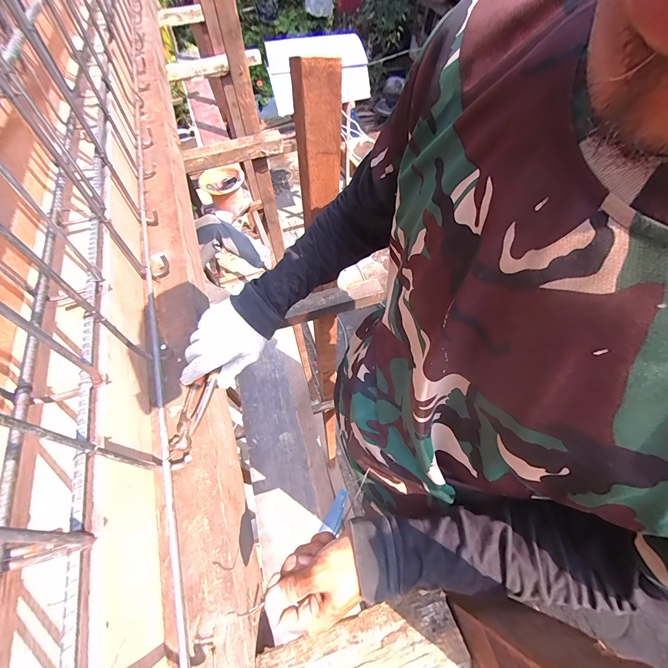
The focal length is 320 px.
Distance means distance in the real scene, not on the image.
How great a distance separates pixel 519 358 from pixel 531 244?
2.44 inches

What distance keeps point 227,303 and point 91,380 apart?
0.617 ft

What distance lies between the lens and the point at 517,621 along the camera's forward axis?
0.896 ft

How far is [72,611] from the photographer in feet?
0.781

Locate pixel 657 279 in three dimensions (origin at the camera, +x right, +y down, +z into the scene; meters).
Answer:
(0.124, -0.021, 0.122)

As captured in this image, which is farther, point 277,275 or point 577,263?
point 277,275

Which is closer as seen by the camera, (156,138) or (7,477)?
(7,477)

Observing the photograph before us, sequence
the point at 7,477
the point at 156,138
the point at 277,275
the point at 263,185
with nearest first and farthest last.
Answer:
the point at 7,477 → the point at 277,275 → the point at 156,138 → the point at 263,185

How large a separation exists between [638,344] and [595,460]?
0.071 meters

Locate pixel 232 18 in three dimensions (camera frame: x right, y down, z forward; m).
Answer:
(-0.256, -0.796, 0.806)

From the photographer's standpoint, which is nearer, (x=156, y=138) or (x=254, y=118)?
(x=156, y=138)

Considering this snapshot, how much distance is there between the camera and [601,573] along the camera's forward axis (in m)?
0.258

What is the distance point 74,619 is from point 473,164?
42.0 centimetres

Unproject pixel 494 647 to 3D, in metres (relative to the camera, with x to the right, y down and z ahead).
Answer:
(0.133, 0.259, 0.263)

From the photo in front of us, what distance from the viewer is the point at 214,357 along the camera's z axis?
442 mm

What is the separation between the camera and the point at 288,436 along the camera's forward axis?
1.275 m

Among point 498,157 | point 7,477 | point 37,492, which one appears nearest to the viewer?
point 498,157

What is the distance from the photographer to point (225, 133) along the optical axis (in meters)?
2.409

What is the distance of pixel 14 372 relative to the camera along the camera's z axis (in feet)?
1.290

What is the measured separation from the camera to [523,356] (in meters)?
0.175

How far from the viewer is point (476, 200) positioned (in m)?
0.188

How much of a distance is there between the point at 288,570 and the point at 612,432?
0.305 meters

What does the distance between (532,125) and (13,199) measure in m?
0.661
